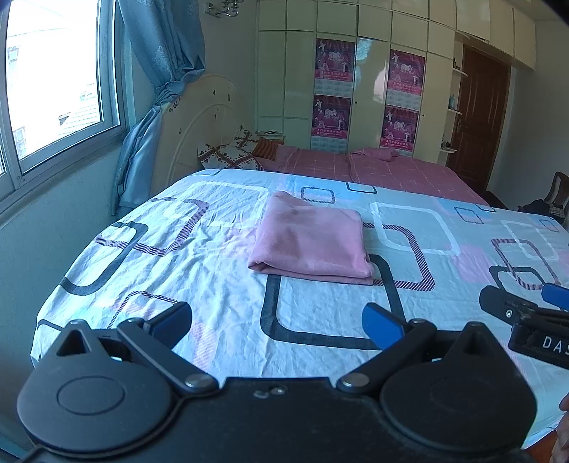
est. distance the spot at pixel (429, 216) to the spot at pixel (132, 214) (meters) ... 0.887
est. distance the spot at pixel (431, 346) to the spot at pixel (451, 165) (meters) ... 3.808
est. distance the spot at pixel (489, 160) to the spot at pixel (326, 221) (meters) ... 3.810
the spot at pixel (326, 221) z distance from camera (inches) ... 23.7
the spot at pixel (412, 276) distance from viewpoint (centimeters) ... 49.7
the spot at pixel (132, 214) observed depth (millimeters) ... 634
